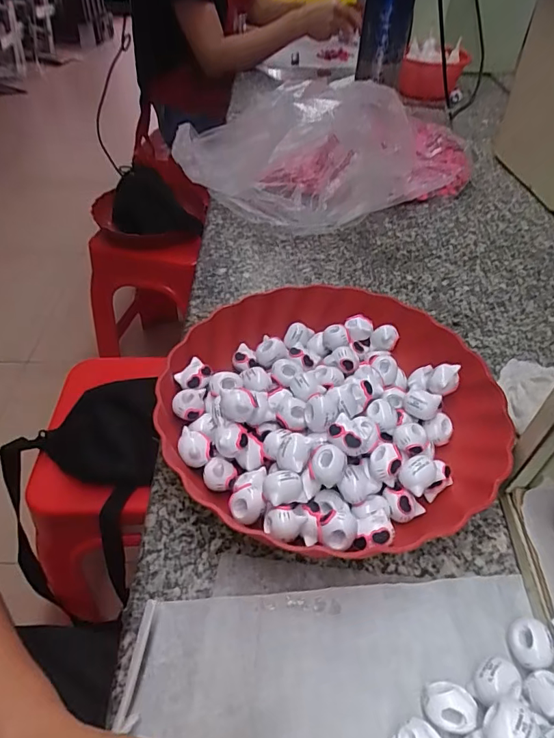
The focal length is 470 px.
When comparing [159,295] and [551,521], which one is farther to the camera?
[159,295]

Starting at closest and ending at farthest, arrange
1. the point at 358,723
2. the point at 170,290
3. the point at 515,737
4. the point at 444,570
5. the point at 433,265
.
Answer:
the point at 515,737
the point at 358,723
the point at 444,570
the point at 433,265
the point at 170,290

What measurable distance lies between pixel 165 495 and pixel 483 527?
8.76 inches

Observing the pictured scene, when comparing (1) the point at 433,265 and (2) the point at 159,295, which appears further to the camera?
(2) the point at 159,295

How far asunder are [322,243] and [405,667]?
47.5 centimetres

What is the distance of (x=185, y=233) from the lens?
107.3 centimetres

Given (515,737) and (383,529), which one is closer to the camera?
(515,737)

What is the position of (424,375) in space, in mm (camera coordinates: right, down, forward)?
(124, 5, 397)

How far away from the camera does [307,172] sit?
718mm

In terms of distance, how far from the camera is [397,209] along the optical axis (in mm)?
687

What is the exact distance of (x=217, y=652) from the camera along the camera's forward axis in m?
0.262

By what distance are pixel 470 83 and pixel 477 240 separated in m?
0.924

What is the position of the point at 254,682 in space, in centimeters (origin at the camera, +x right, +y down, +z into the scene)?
(-1.2, 16.7, 25.1)

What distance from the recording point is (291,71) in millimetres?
1751

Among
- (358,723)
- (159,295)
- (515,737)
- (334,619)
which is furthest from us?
(159,295)

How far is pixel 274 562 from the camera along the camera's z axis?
0.302m

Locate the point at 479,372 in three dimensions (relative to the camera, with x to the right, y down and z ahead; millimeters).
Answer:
(159, 2, 370)

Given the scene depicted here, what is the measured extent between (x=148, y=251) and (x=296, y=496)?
91.7 cm

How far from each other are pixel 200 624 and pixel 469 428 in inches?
9.30

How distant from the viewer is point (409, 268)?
22.55 inches

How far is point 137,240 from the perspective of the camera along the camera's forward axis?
1.062 metres

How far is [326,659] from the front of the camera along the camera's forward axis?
258 mm
